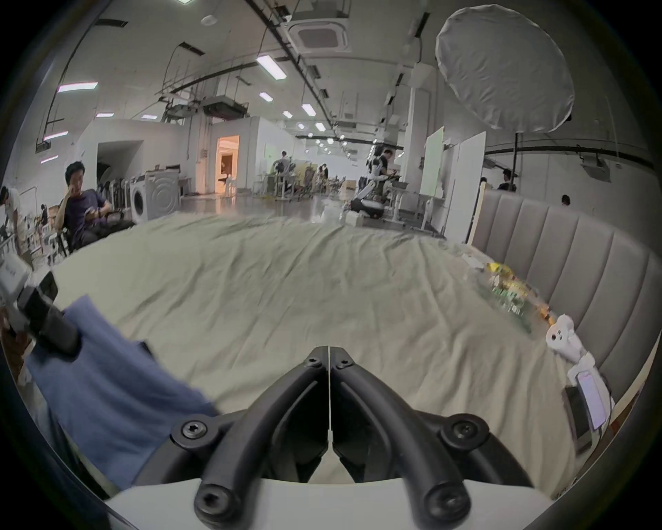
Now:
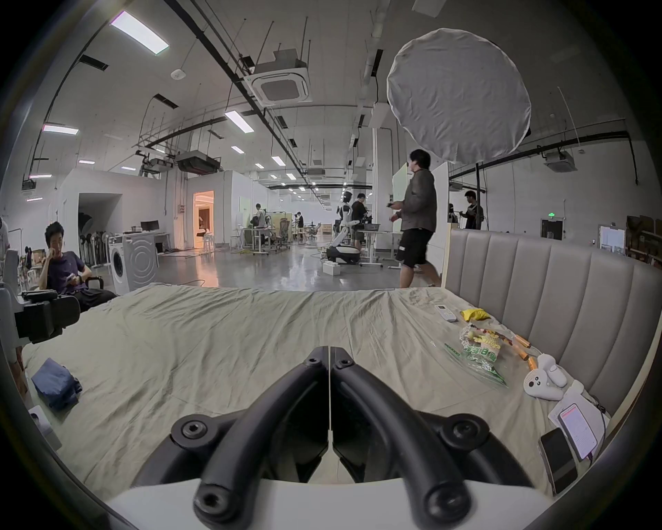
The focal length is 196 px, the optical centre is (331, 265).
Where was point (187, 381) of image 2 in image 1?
[212, 282]
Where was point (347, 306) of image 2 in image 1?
[379, 239]
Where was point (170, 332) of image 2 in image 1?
[196, 244]
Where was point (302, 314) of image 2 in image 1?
[335, 238]
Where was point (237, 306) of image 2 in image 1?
[267, 228]
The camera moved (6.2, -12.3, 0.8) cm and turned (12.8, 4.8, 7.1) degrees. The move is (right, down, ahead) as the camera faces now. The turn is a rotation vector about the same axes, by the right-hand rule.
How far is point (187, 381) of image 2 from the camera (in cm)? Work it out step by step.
Match in image 1: (212, 282)
Lens distortion: too large to triangulate
Depth ≈ 32.5 cm
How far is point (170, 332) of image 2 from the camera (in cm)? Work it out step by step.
Match in image 1: (196, 244)
Lens distortion: too large to triangulate
Depth ≈ 50.3 cm
